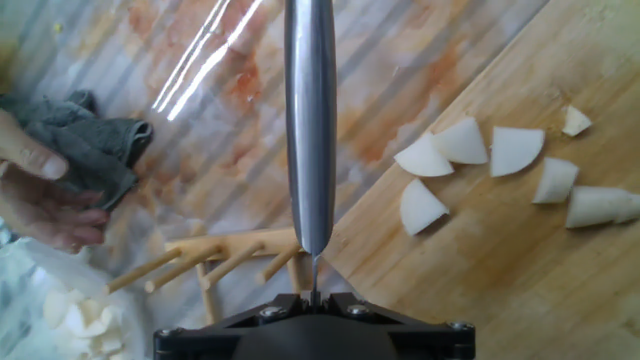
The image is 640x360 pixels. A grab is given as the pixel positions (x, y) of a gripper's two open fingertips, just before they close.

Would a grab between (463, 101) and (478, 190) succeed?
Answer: Yes

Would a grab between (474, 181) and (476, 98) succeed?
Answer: Yes

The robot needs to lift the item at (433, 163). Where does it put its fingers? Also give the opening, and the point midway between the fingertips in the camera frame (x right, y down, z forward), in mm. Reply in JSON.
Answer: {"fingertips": [[464, 184], [468, 101]], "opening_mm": 61, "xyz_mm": [106, -24, 334]}

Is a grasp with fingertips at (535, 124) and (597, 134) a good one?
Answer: No

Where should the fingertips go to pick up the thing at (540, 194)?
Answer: [[523, 177], [584, 187]]

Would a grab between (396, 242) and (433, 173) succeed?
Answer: No

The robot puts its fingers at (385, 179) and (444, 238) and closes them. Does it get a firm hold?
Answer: Yes

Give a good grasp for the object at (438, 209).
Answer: [[391, 221], [452, 188]]

